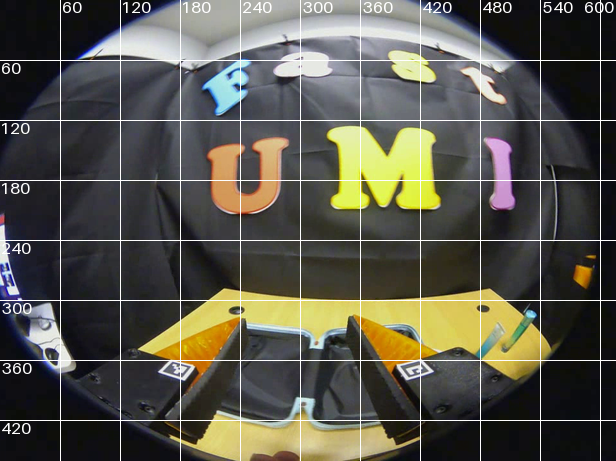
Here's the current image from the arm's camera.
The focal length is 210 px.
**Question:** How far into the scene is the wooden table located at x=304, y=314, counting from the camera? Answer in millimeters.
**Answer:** Measured from the camera, the wooden table located at x=304, y=314 is 561 mm away.

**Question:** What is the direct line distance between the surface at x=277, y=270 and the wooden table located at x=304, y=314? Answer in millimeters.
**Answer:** distance from the surface at x=277, y=270 to the wooden table located at x=304, y=314 is roughly 187 mm

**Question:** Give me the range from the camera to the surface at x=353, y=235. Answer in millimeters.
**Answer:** The depth at the surface at x=353, y=235 is 592 mm.

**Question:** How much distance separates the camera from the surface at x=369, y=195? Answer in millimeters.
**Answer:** Judging by eye, the surface at x=369, y=195 is 568 mm from the camera.

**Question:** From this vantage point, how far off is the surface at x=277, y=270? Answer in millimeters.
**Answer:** The distance between the camera and the surface at x=277, y=270 comes out to 659 mm.

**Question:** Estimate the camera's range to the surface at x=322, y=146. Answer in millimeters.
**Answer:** In camera coordinates, the surface at x=322, y=146 has a depth of 576 mm.

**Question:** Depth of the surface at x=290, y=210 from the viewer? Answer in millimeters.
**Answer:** The camera sees the surface at x=290, y=210 at a depth of 621 mm.

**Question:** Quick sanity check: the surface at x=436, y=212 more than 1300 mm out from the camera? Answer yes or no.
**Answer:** no

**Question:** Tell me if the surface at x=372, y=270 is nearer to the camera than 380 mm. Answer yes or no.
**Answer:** no

